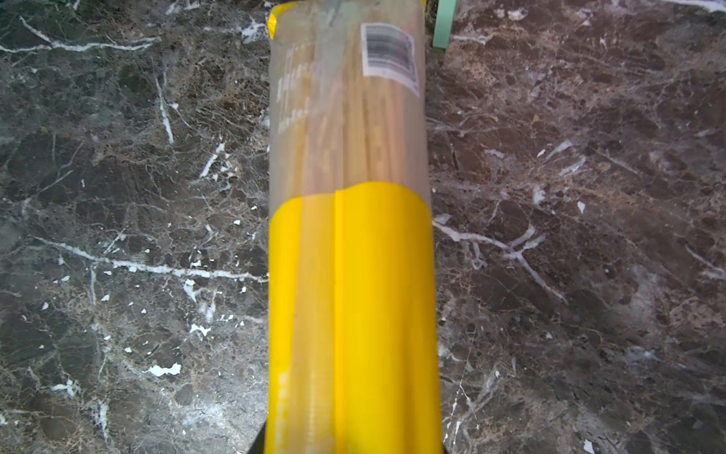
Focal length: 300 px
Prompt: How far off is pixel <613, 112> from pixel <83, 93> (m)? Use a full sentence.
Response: A straight line from pixel <83, 93> to pixel <613, 112> would be 0.54 meters long.

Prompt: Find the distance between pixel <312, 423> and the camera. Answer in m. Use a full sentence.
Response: Pixel <312, 423> lies at roughly 0.06 meters from the camera.

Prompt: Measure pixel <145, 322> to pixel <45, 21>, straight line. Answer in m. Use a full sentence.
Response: From pixel <145, 322> to pixel <45, 21> it is 0.42 meters.

